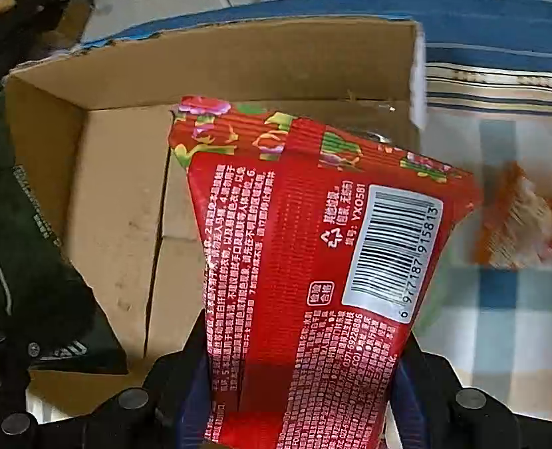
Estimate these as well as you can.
> Verify: the spot at pixel (335, 108) has smaller depth from the camera than the orange snack pack at pixel (530, 220).
nope
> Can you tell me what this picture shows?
A gripper holds a red, flower-trimmed soft pack with a barcode over an open cardboard box, with a dark green package on the left and a small orange packet on a patterned cloth to the right.
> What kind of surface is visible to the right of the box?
A striped or checked cloth
> What's the range from the camera to the red flowered soft pack at pixel (310, 267)?
The red flowered soft pack at pixel (310, 267) lies at roughly 0.091 m from the camera.
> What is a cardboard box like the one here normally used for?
Storing or shipping things
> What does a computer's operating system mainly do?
Manages hardware and runs programs
